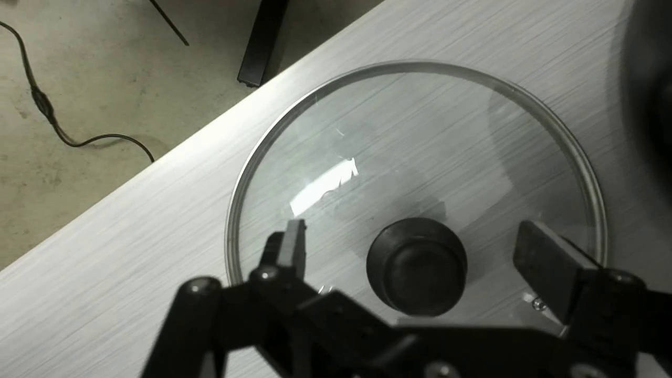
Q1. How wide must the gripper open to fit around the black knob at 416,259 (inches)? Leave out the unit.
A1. 2.3

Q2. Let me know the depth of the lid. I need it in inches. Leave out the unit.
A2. 10.1

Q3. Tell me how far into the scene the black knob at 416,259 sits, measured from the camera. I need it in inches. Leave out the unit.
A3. 8.3

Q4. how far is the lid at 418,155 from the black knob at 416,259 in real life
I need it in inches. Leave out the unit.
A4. 3.0

